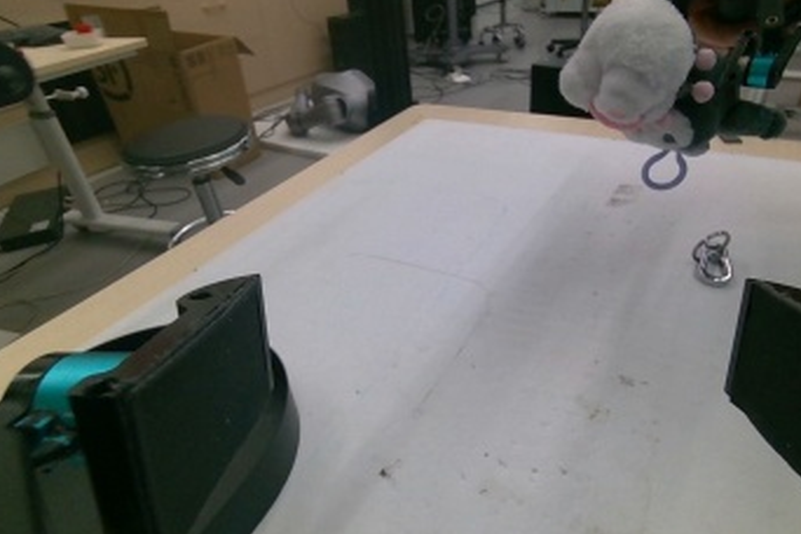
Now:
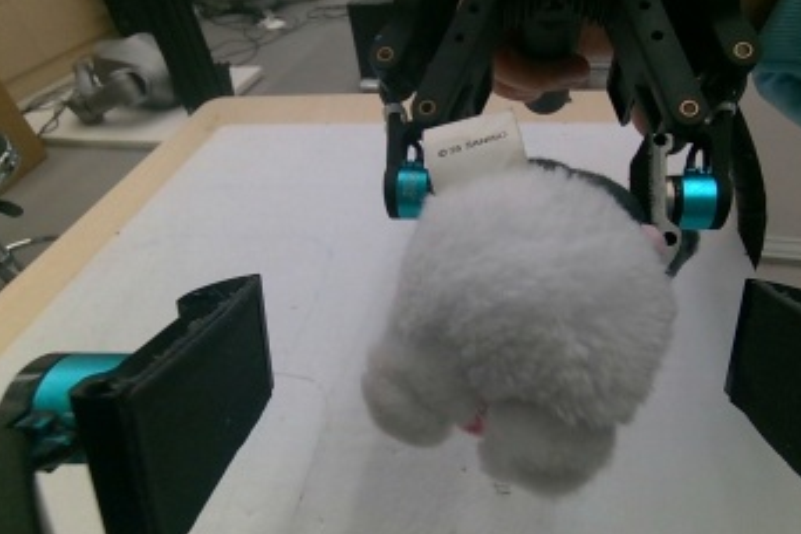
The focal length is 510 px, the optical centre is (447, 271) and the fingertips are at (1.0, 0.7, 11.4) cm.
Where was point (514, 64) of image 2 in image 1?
[707, 26]
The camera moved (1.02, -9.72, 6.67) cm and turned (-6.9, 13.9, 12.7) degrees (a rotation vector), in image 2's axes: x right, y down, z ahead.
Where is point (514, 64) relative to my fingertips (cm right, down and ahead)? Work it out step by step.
Same point in image 1: (707, 26)
Lens distortion: small
With the camera's turn undone = (707, 26) rotated by (6.9, -13.9, -12.7) degrees = (515, -70)
Shift in y = -70 - 64 = -134 px
Pixels from centre = -70 - 271 = -341 px
Depth = (focal length * move down - pixels from centre * move ahead) / shift = (510 * (-9.72) - (-341) * 6.67) / (-134) = (-4957.2 - (-2274.47)) / (-134) = -2682.73 / (-134) = 20.0 cm
Right of the camera = (x - centre x) * depth / focal length = (514 - 447) * 20.0 / 510 = 2.6 cm
Down from the camera = (y - centre y) * depth / focal length = (64 - 271) * 20.0 / 510 = -8.1 cm
Offset = (right, down, depth) - fingertips = (2.6, -8.1, 20.0) - (1.0, 0.7, 11.4) = (1.6, -8.8, 8.6) cm
Between the fingers? no
